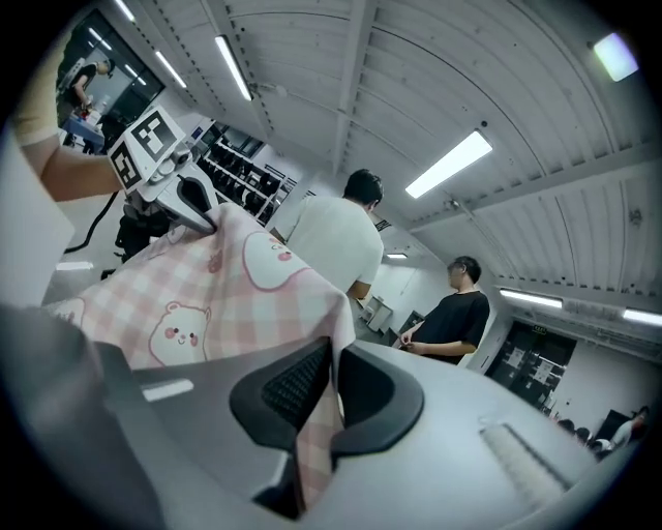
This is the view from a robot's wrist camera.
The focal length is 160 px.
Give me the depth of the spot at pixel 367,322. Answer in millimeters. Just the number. 4042
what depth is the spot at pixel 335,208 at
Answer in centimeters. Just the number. 67.5
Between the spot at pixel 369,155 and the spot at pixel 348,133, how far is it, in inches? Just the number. 19.2
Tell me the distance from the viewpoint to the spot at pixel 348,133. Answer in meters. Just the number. 1.943
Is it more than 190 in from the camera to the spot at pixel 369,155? no
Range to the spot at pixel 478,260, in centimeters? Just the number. 248.7
